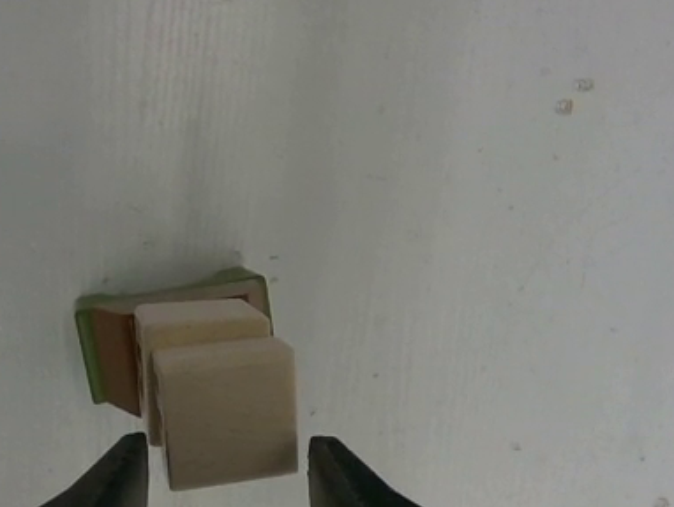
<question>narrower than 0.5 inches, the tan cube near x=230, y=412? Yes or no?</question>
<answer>no</answer>
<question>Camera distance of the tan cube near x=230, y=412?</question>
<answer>roughly 14.9 centimeters</answer>
